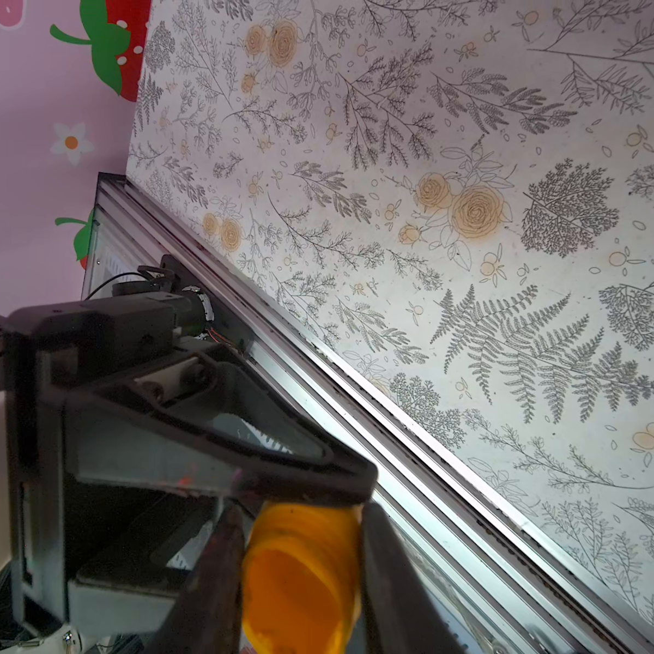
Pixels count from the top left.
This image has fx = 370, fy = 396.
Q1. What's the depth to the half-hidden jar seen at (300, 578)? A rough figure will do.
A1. Approx. 3 inches

